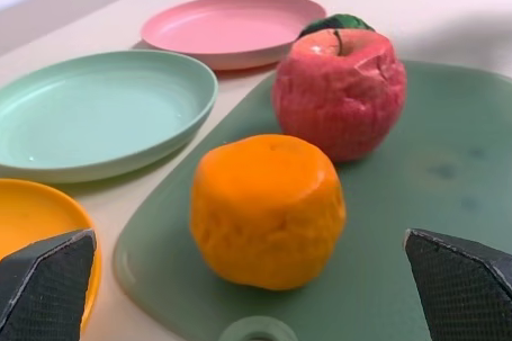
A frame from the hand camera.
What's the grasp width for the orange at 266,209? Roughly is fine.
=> 7 cm
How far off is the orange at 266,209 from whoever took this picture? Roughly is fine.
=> 17 cm
